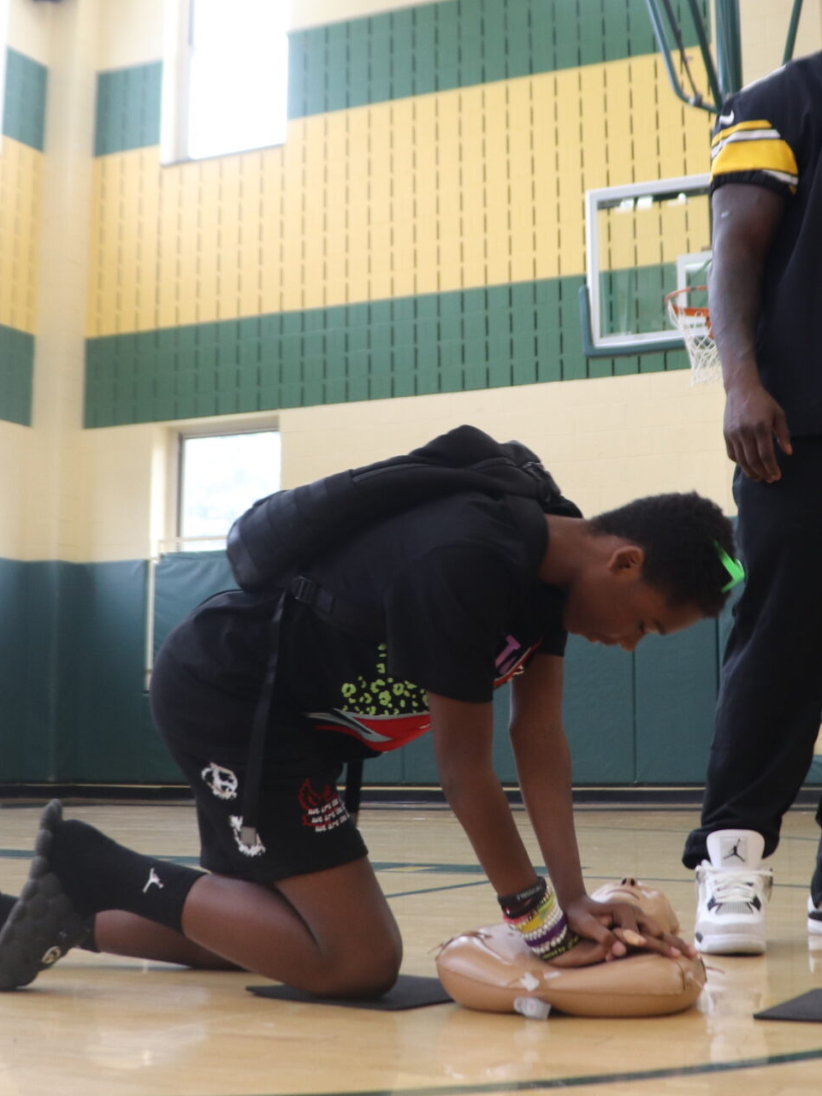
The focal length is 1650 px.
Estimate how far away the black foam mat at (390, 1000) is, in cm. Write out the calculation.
Endpoints: (250, 992), (448, 992)
True size ~ 27.2 cm
Size in the image = 448 - 250 = 198 px
Distance = focal length * true size / size in the image = 1650 * 27.2 / 198 = 226.7 cm
